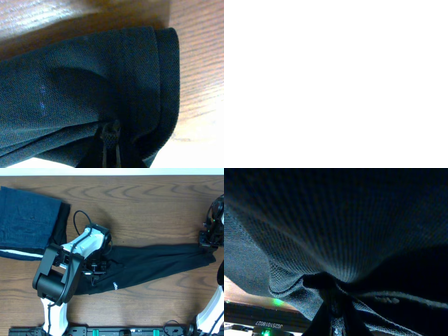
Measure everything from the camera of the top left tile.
The distance between the lens and pixel (125,54) is 10 cm.
The range from the camera to the shirt at (56,88) is 10 cm.
In this image, the depth of pixel (194,144) is roughly 21 cm.
From the look of it, pixel (183,9) is 10 cm from the camera.
In camera coordinates, pixel (154,10) has a depth of 10 cm.
The straight-line distance between pixel (125,54) and the shirt at (56,88) is 5 cm.
The estimated depth of pixel (76,76) from the camera is 10 cm.
The scene depth at pixel (106,120) is 10 cm.
